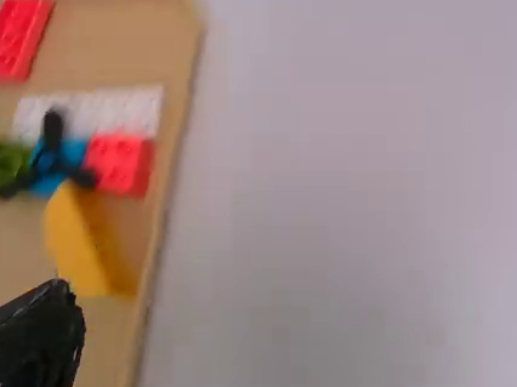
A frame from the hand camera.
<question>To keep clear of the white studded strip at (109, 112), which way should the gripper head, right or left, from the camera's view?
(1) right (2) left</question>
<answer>(1) right</answer>
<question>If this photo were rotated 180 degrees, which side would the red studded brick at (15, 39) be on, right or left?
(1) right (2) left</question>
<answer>(1) right</answer>
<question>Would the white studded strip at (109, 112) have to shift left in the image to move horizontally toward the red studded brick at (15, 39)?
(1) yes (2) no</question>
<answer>(1) yes</answer>
